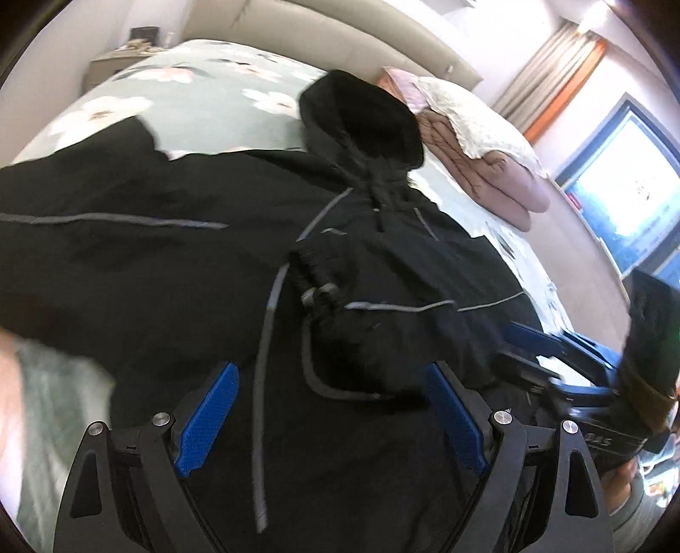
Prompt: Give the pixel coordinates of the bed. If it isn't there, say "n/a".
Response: <204, 101>

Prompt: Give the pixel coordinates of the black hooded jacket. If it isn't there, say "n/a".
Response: <177, 272>

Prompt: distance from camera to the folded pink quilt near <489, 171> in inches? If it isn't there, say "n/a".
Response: 28.5 inches

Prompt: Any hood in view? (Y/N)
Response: Y

